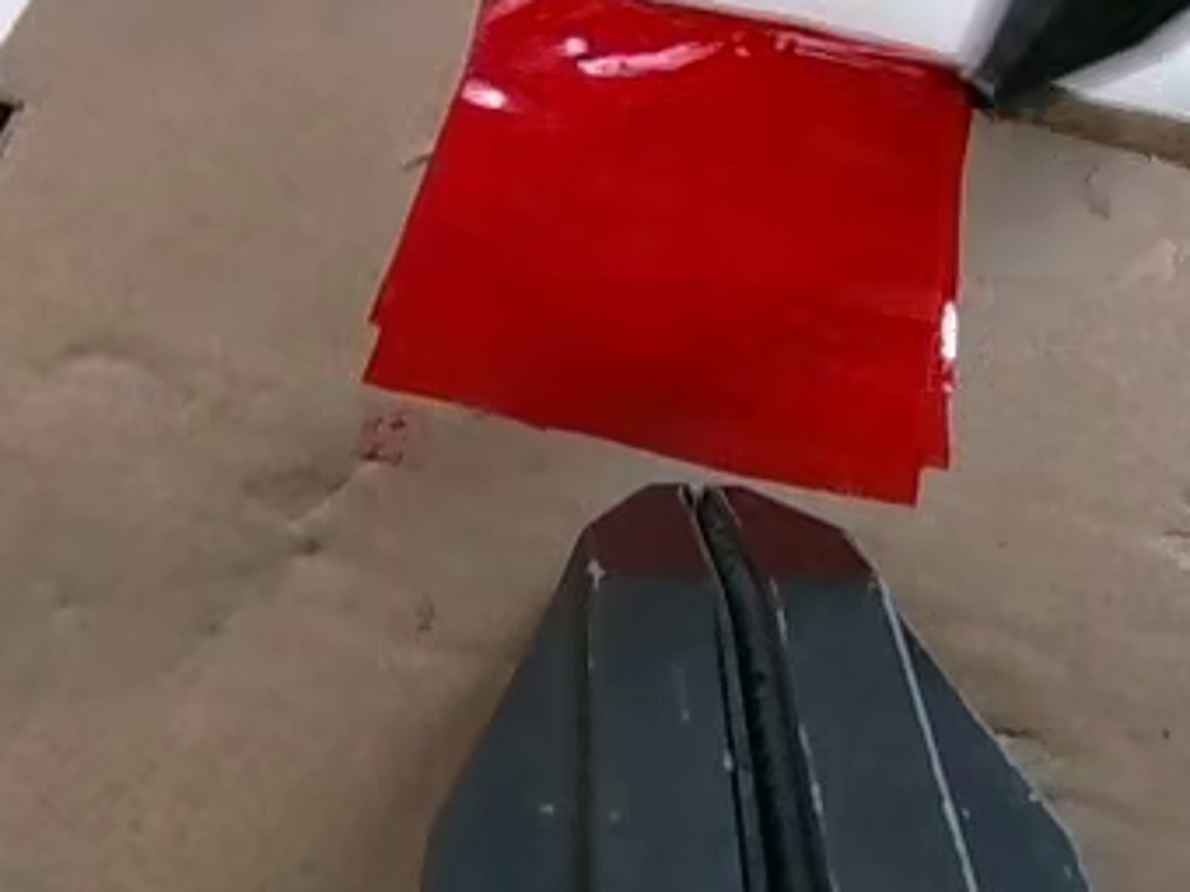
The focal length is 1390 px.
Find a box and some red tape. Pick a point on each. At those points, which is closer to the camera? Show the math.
Box: at (78, 645), depth ≈ 9.1 cm
Red tape: at (684, 232), depth ≈ 11.6 cm
Depths: 9.1 < 11.6
Answer: box
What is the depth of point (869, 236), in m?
0.117
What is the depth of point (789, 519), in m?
0.097
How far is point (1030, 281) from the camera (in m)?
0.116
